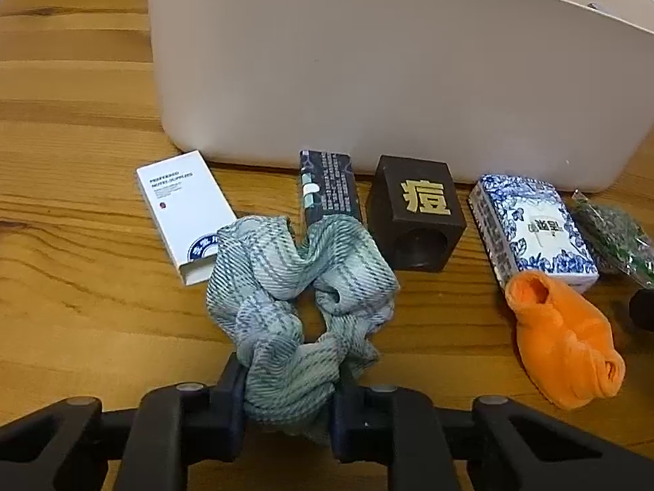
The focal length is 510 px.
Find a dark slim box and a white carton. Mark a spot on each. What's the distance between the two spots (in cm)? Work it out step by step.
Dark slim box: pixel (416, 222), depth ≈ 19.4 cm
White carton: pixel (187, 204), depth ≈ 20.6 cm
Gap across the image ≈ 9.2 cm
Depth gap = 20.6 - 19.4 = 1.2 cm
Straight-line distance = √(gap across the image² + depth gap²) = √(9.2² + 1.2²) = 9.3 cm
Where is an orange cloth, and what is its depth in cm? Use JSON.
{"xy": [570, 357], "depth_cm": 16.9}
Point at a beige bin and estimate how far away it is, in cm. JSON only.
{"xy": [367, 21], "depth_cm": 17.2}
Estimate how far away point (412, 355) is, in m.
0.190
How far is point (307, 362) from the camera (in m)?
0.127
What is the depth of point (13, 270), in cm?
19.0
